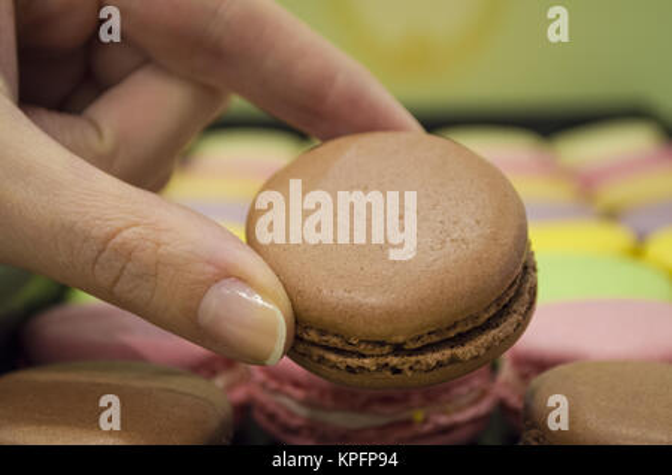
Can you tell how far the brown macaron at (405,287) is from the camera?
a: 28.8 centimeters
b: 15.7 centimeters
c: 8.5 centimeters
b
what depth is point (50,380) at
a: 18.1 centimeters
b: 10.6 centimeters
a
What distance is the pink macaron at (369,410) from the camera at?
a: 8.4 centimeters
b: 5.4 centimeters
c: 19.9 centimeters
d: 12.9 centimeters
c
